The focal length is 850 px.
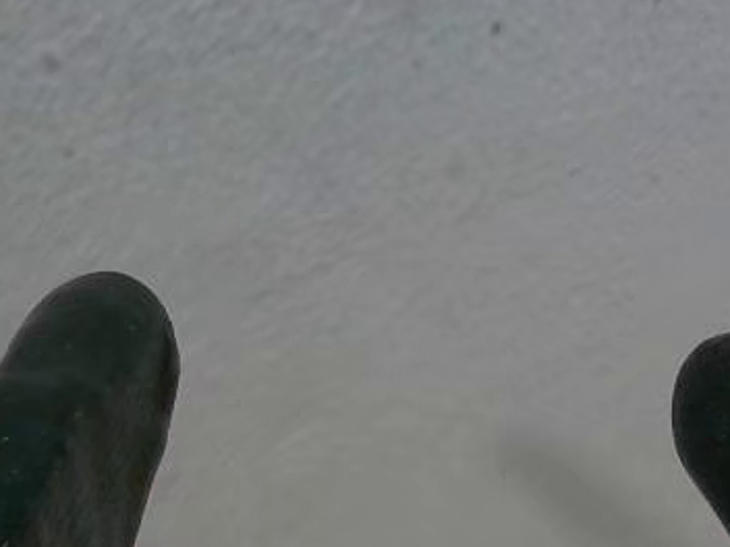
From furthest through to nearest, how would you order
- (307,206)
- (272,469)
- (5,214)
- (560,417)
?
(560,417) > (272,469) > (307,206) > (5,214)

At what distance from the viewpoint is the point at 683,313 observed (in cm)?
24.2

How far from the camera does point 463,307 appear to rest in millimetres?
202

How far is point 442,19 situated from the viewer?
0.158 meters

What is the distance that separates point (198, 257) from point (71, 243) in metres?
0.024

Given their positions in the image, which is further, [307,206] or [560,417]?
[560,417]

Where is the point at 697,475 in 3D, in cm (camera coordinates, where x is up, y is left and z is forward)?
(-2.4, -4.0, 10.0)

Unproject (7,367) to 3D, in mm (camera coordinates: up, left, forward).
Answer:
(-9, 33, 77)

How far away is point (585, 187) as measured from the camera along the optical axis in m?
0.198

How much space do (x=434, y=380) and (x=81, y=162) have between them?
10.5 cm

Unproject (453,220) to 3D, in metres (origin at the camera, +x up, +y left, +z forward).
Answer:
(0.012, -0.019, 0.186)

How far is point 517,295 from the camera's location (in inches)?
8.19

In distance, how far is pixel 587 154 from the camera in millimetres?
193

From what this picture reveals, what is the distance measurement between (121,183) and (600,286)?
12.8 centimetres

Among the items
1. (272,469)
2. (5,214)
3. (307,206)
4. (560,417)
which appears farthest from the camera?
(560,417)

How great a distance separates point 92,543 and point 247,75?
92 millimetres

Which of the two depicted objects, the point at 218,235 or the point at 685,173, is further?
the point at 685,173

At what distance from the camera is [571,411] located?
24.4cm

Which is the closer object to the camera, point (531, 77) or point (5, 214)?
point (5, 214)

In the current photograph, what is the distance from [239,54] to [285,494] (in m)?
0.112

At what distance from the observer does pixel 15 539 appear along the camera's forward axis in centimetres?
6.0

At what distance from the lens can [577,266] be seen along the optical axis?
0.212 meters
